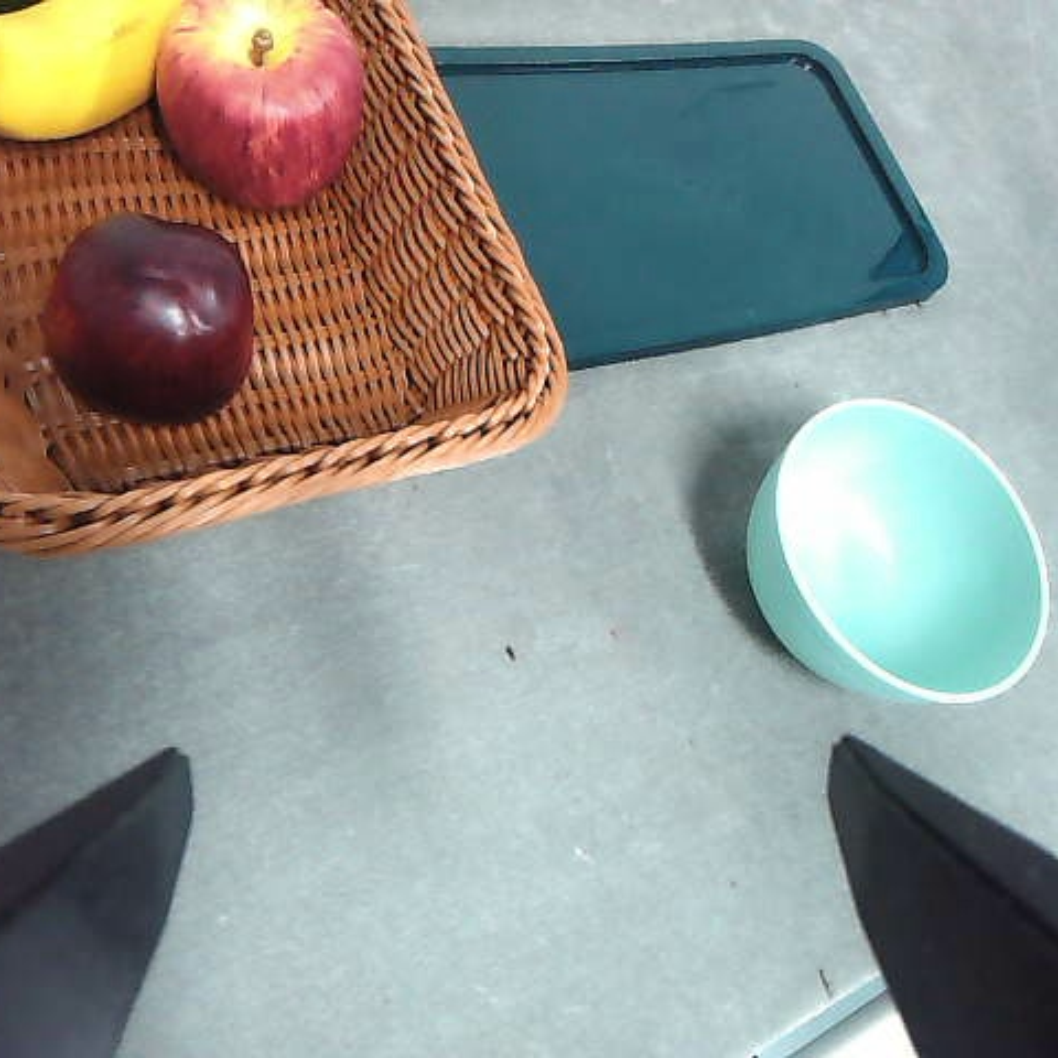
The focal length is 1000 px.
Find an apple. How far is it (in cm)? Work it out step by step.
Location: (261, 95)
Opposite edges: (159, 105), (362, 105)
Apparent span = 362 - 159 = 203 px
Physical span ≈ 6.8 cm
Depth = focal length × physical span / apparent span = 1000 × 6.8 / 203 = 33.5 cm
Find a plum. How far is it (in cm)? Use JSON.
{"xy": [148, 316], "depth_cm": 28.8}
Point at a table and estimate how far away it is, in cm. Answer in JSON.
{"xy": [452, 728], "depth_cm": 34.4}
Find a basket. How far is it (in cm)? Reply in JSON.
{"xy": [452, 289], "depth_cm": 36.2}
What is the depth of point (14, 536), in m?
0.260
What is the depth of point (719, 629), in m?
0.399
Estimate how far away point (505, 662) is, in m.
0.360
